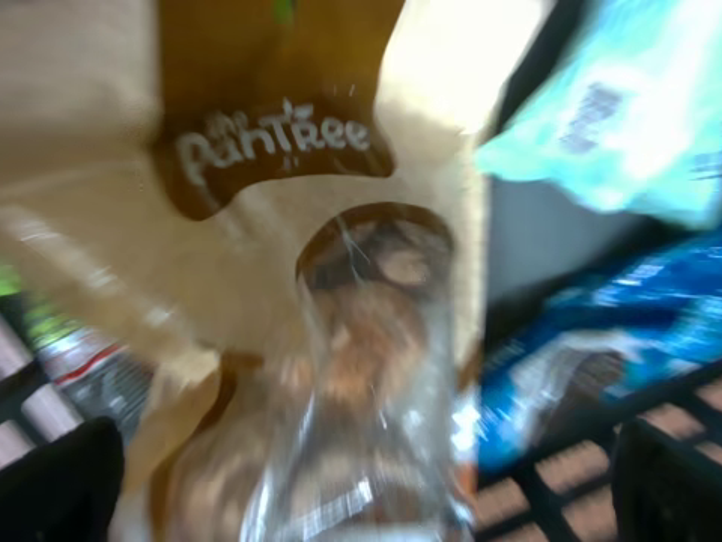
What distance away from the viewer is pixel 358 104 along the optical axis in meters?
0.17

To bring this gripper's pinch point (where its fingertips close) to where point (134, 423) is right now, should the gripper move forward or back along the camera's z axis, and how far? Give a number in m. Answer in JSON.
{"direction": "forward", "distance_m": 0.070}

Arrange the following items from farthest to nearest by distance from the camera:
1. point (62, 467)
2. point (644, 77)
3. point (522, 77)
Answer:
1. point (522, 77)
2. point (644, 77)
3. point (62, 467)

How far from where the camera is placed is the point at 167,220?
170mm

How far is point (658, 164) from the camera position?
0.516 feet

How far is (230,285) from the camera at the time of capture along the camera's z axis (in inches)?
6.67

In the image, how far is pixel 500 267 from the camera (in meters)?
0.19

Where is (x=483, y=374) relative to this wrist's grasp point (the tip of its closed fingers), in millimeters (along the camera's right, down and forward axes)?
(45, 3, 81)

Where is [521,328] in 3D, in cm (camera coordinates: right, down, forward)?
(6.2, 2.2, 18.9)

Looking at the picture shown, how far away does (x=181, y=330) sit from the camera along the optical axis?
16.5 centimetres

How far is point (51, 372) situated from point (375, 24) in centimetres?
17.1

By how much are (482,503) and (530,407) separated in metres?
0.06

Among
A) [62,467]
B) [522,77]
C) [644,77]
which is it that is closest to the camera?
[62,467]

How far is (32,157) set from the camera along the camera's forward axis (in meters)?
0.16

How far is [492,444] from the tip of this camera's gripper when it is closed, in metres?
0.10

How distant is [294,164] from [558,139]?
88 millimetres

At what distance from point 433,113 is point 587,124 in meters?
0.05

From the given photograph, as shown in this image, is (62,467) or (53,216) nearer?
(62,467)

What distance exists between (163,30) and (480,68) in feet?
0.34

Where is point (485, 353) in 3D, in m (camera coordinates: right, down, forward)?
(0.050, 0.033, 0.198)

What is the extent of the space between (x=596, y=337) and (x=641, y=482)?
0.10 meters

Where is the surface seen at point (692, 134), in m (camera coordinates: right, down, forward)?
(0.106, -0.043, 0.154)

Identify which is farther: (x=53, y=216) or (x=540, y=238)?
(x=540, y=238)

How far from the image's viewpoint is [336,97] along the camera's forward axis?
0.545 feet

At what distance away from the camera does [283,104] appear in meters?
0.17

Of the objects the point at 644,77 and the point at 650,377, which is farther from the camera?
the point at 650,377

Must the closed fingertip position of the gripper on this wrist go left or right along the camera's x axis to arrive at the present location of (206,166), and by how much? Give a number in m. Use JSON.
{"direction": "left", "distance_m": 0.052}
